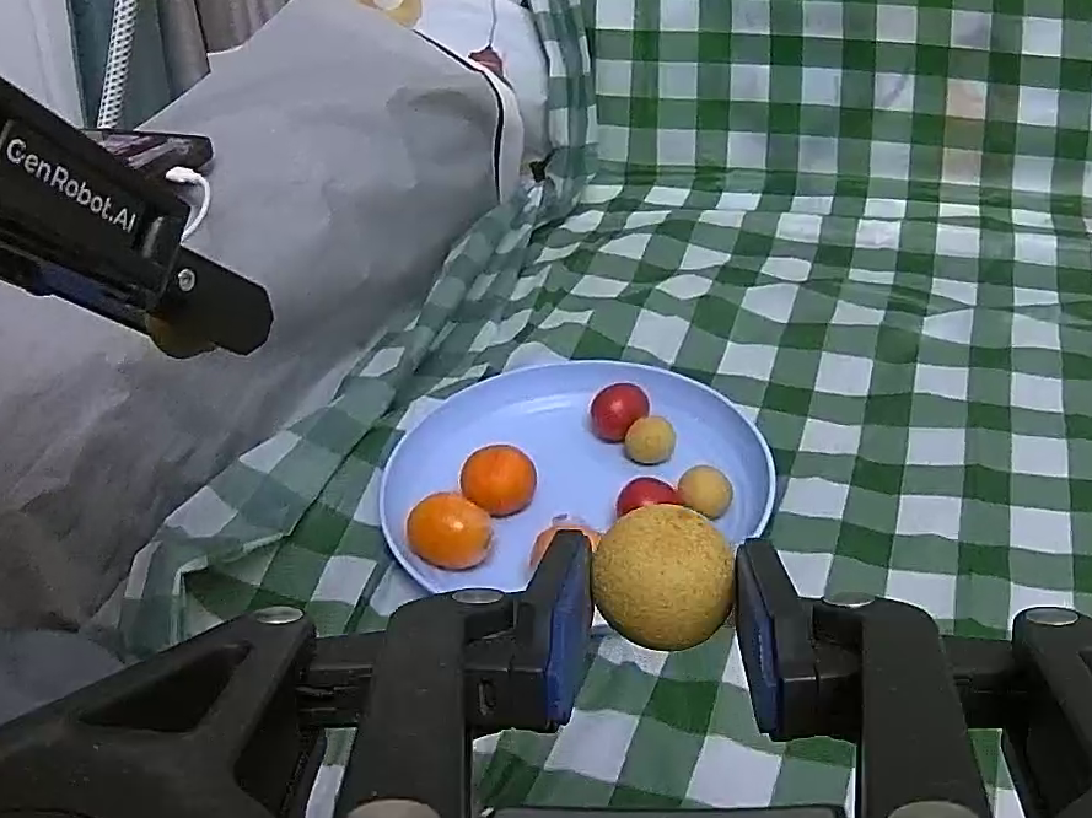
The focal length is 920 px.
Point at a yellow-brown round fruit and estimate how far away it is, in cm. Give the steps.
Location: (662, 569)
Edges: (661, 505), (661, 649)
Apparent size = 649 - 505 = 144 px
Actual size ~ 2.2 cm
Depth = focal length * actual size / apparent size = 920 * 2.2 / 144 = 14.1 cm
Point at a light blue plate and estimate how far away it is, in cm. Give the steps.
Location: (533, 408)
Edges: (380, 508), (756, 429)
Apparent size = sqrt((756 - 380)**2 + (508 - 429)**2) = 384 px
Actual size ~ 19.4 cm
Depth = focal length * actual size / apparent size = 920 * 19.4 / 384 = 46.5 cm
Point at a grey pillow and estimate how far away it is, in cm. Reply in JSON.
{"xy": [28, 441], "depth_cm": 33.6}
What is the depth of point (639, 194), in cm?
76.3
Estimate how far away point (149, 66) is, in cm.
85.3
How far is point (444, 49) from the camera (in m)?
0.658
